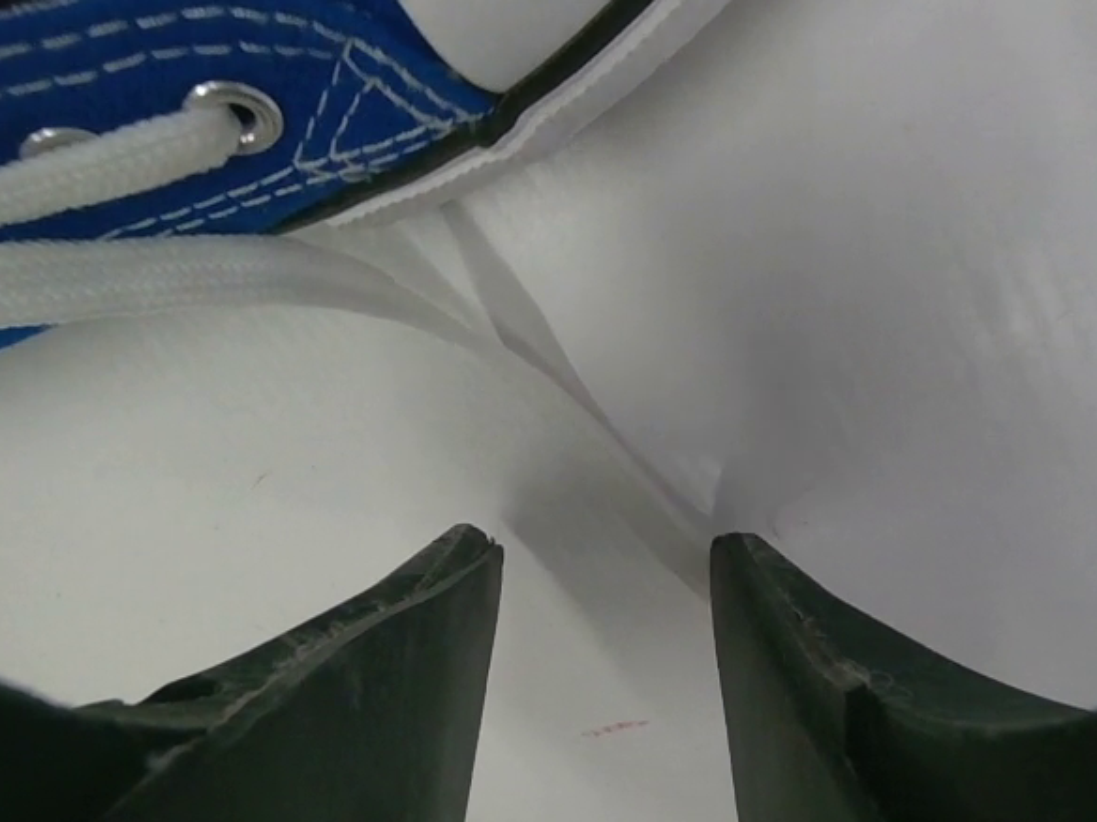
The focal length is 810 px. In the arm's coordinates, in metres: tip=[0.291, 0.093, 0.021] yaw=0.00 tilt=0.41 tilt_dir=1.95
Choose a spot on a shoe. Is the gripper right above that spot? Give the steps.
Shoe: pixel (241, 117)
Going straight down, the gripper lands at: (610, 512)
Offset right in the picture ≈ -0.035 m
Offset up in the picture ≈ 0.077 m
Picture right, in the arm's axes = (cos(yaw), sin(yaw)) = (cos(0.00), sin(0.00)) = (1.000, 0.000)
Picture up, in the arm's axes = (-sin(yaw), cos(yaw)) = (0.000, 1.000)
Move = offset right × picture right + offset up × picture up = -0.035 × (1.000, 0.000) + 0.077 × (0.000, 1.000) = (-0.035, 0.077) m
New position = tip + move = (0.291, 0.093) + (-0.035, 0.077) = (0.256, 0.170) m
Distance to move = √((-0.035)² + 0.077²) = 0.085 m
Lined up (within 0.02 m)? 0.085 ≥ 0.02, so no
